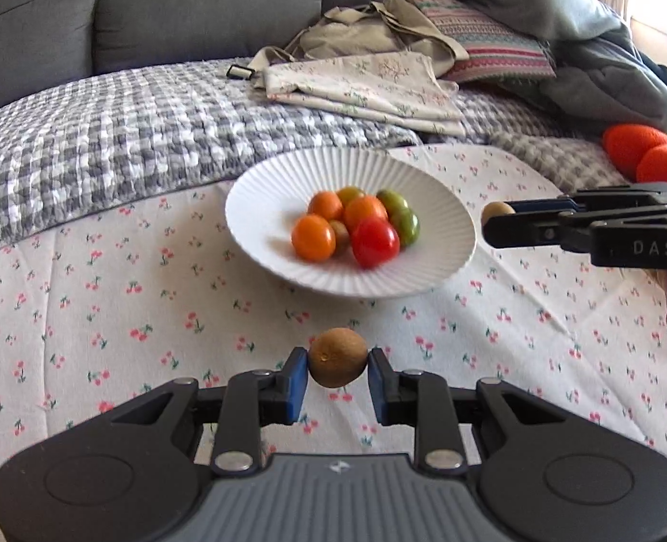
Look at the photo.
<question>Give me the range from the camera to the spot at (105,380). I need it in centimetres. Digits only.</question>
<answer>19.8</answer>
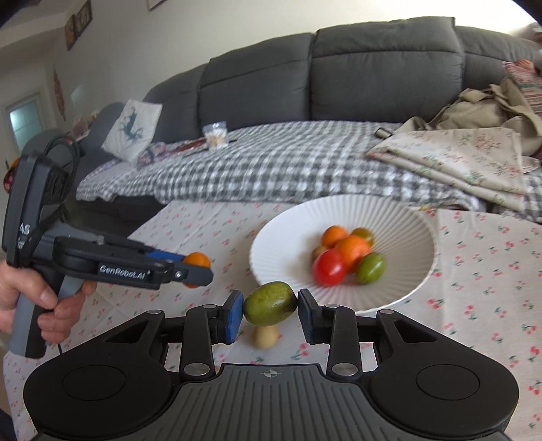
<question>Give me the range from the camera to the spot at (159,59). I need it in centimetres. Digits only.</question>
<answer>129.7</answer>
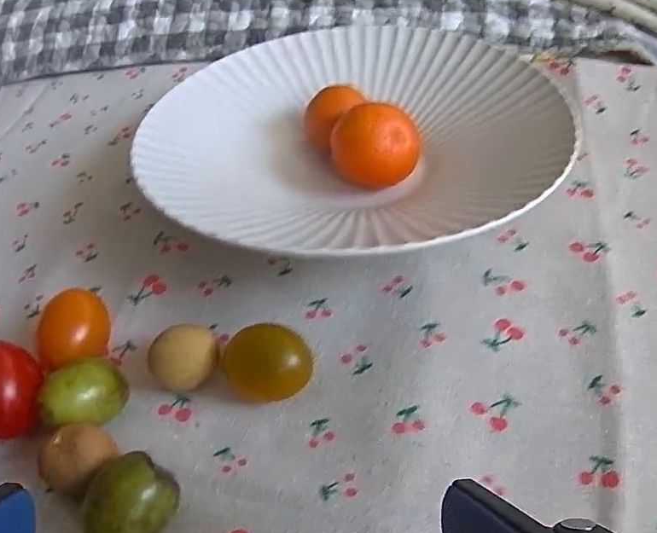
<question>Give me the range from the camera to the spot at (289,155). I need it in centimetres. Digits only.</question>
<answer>33.3</answer>
